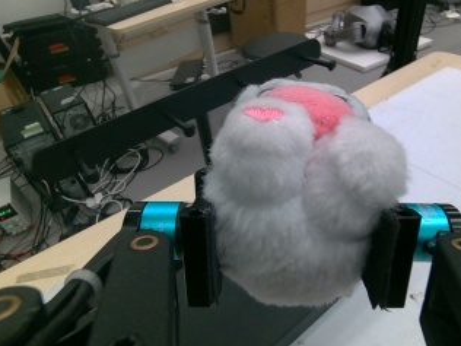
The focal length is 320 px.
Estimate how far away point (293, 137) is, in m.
0.078
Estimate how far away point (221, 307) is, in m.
0.303
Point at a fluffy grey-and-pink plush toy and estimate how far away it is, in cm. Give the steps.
Pixel: (302, 189)
Edges: (212, 149), (371, 232)
Span in pixels = sqrt((371 - 212)^2 + (232 - 149)^2) = 179 px
Actual span: about 4.6 cm
Depth = focal length * actual span / span in pixels = 320 * 4.6 / 179 = 8.2 cm
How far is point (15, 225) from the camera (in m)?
1.286
